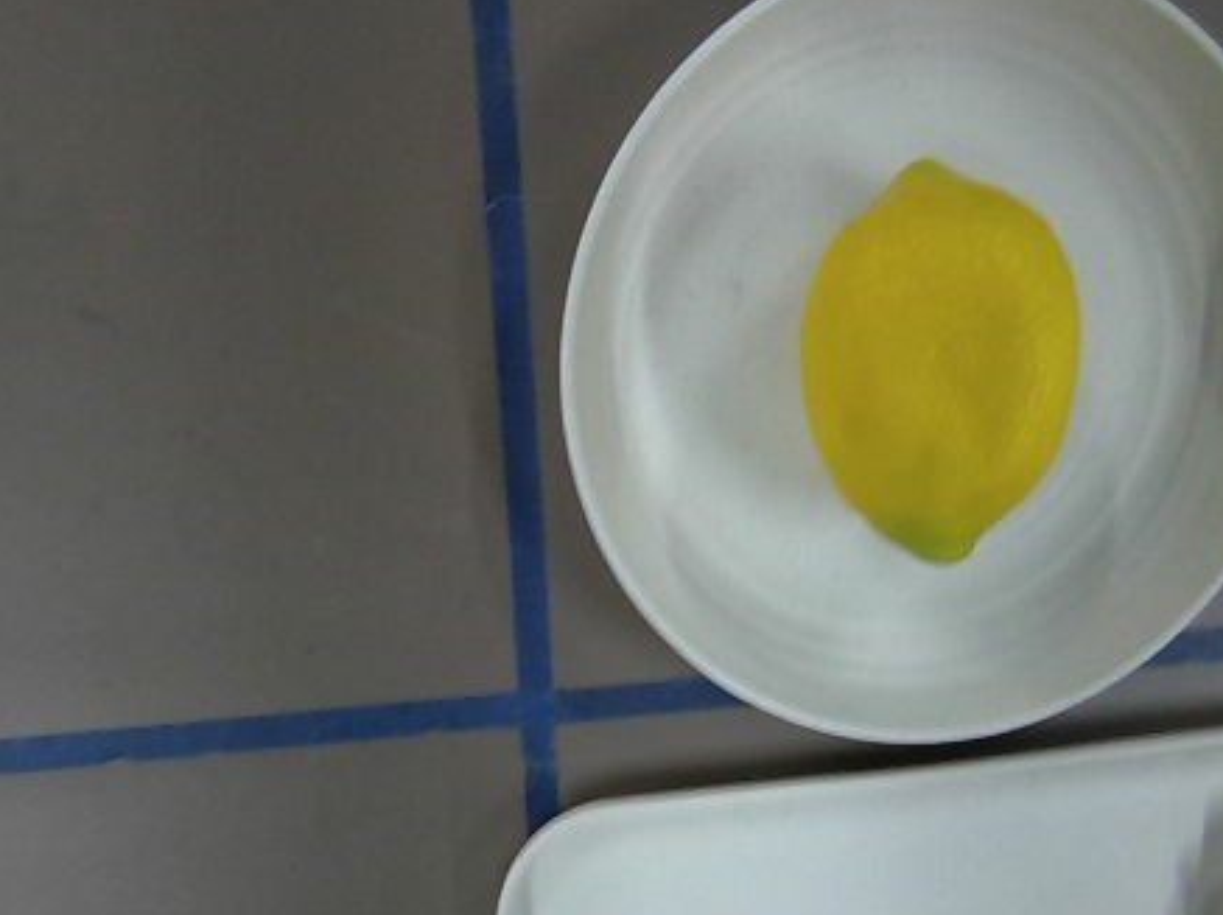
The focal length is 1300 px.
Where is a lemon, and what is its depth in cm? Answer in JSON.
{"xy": [938, 351], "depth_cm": 29.7}
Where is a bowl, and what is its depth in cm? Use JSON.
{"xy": [1025, 65], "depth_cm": 33.7}
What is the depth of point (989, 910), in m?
0.39
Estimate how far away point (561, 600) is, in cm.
36.2
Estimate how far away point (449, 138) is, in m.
0.34
